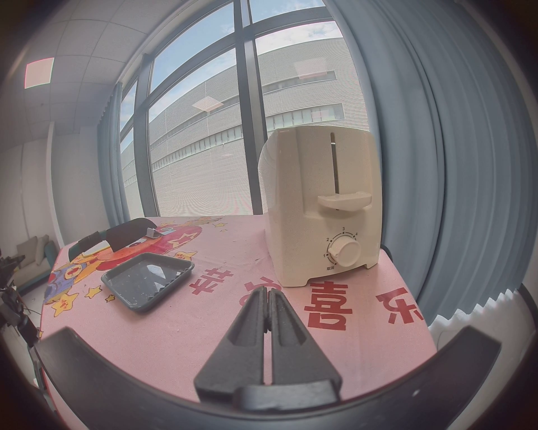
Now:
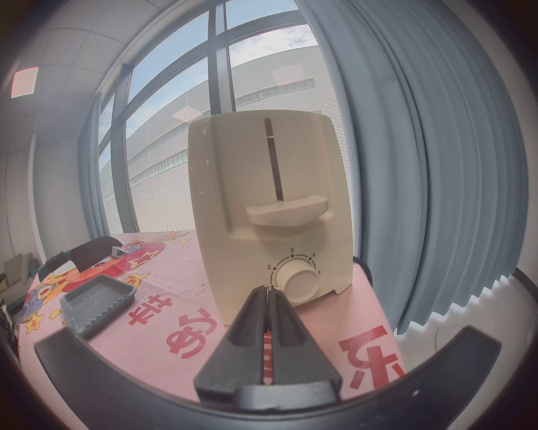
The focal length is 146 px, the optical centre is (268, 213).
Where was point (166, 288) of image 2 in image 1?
[221, 263]
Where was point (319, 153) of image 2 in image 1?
[368, 161]
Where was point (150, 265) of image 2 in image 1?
[194, 244]
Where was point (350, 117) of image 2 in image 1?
[377, 119]
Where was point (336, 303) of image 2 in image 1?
[369, 273]
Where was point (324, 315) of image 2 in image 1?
[362, 280]
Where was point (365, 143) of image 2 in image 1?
[389, 145]
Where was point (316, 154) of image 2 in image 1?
[365, 162]
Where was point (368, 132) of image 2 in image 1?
[393, 134]
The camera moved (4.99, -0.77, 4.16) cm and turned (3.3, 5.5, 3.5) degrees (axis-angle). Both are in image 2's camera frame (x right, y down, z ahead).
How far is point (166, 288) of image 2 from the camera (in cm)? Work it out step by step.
Same point in image 1: (221, 263)
Lens distortion: too large to triangulate
Depth by eye ≈ 15.7 cm
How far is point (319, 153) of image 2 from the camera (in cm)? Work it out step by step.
Same point in image 1: (368, 161)
Lens distortion: too large to triangulate
Depth by eye ≈ 10.0 cm
